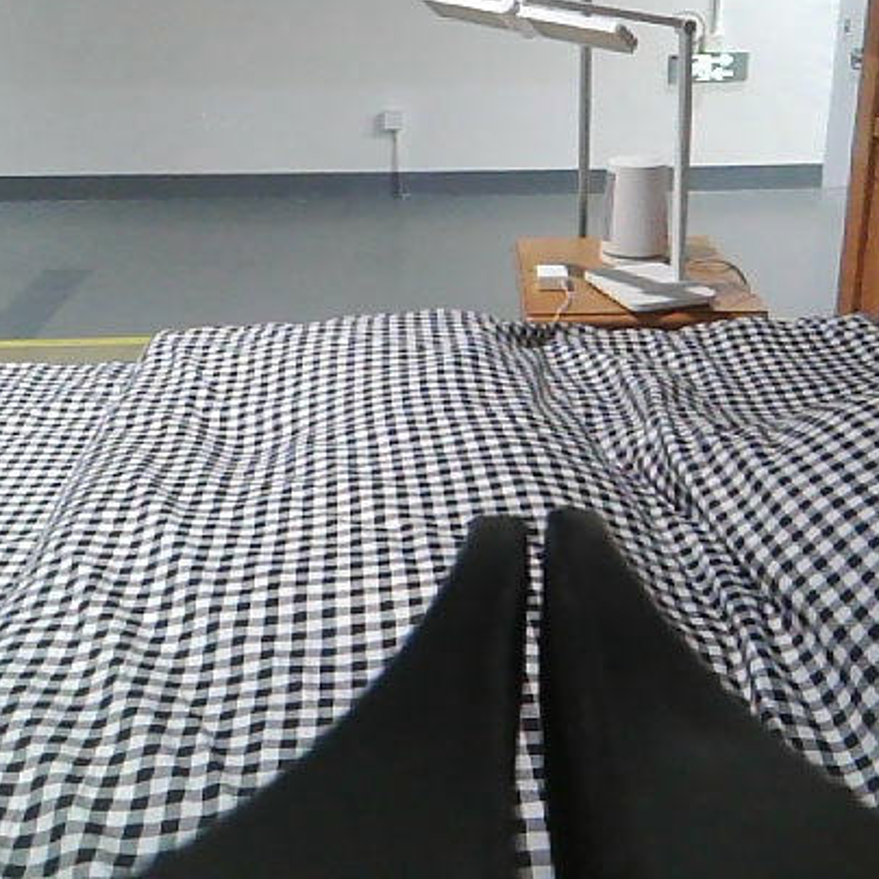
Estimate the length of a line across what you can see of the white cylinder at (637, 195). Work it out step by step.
Physical size ≈ 18.2 cm
Edge pixels: (633, 257), (640, 157)
Size in the image = sqrt((640 - 633)^2 + (257 - 157)^2) = 100 px
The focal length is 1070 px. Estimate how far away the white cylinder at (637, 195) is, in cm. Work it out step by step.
Depth = focal length * physical size / size in the image = 1070 * 18.2 / 100 = 194.7 cm
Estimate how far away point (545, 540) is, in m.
0.105
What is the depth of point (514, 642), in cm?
8.8
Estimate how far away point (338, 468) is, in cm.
102.5
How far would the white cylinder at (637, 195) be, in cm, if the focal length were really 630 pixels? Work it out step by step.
Depth = focal length * physical size / size in the image = 630 * 18.2 / 100 = 114.7 cm
